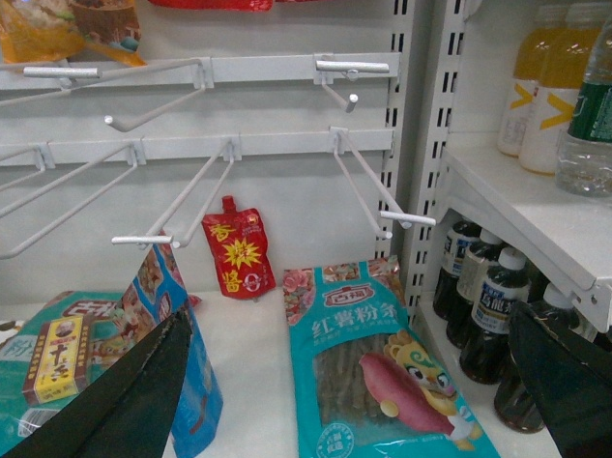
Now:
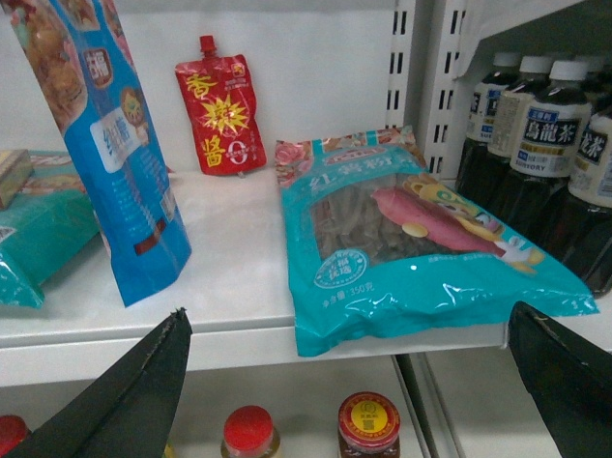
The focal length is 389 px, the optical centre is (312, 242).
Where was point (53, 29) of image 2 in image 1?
[145, 326]
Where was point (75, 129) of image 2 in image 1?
hidden
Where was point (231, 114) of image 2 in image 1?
[247, 252]
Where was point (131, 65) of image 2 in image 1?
[181, 286]
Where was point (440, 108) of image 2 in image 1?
[420, 239]
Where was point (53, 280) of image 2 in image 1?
hidden
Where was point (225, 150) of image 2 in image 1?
[242, 281]
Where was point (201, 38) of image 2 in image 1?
[223, 198]
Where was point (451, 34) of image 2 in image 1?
[428, 187]
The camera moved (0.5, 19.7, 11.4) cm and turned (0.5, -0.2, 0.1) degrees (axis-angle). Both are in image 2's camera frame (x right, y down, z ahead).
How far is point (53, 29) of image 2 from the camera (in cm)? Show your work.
Same point in image 1: (145, 326)
Lens distortion: small
Without the rotation = (145, 326) rotated by (-0.5, 0.2, -0.1) degrees = (146, 330)
Parallax in y = 330 - 29 = 301 px
Pixels from centre = 330 - 242 = 88 px
Depth = (focal length · move down - pixels from centre · move ahead) / parallax = (389 · 19.7 - 88 · 11.4) / 301 = (7663.3 - 1003.2) / 301 = 6660.1 / 301 = 22.1 cm
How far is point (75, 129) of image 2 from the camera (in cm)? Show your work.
Same point in image 1: hidden, so can't triangulate
Estimated depth ≈ 23.6 cm
